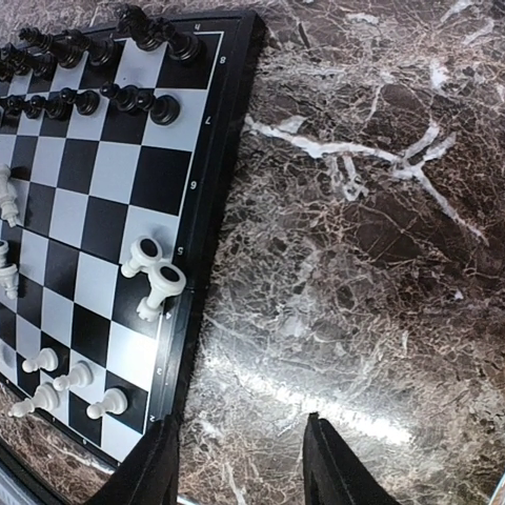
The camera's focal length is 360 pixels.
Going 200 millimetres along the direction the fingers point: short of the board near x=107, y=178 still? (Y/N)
N
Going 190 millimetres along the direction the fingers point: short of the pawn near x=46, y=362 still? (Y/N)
N
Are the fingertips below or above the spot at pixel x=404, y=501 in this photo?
In the photo, the fingertips are above the spot at pixel x=404, y=501.
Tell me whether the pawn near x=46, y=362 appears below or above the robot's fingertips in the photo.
In the photo, the pawn near x=46, y=362 is above the robot's fingertips.
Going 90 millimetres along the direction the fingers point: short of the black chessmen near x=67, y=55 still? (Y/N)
Y
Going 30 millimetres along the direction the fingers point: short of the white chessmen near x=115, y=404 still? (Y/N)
Y
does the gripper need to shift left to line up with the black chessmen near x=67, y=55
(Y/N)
Y
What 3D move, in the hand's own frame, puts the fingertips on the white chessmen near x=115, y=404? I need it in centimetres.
The gripper should go 7.1 centimetres left, 6.8 centimetres down and 6.6 centimetres forward.
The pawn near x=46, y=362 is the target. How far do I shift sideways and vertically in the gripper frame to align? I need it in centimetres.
To center the pawn near x=46, y=362 on the tool axis, the gripper moves 12.6 centimetres left and 6.6 centimetres down.
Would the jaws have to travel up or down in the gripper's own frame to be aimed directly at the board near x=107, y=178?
For pointing at the board near x=107, y=178, the required vertical shift in the gripper frame is up.
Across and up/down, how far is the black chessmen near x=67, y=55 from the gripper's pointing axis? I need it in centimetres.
The alignment correction needed for the black chessmen near x=67, y=55 in the gripper frame is 10.9 centimetres left and 12.0 centimetres up.
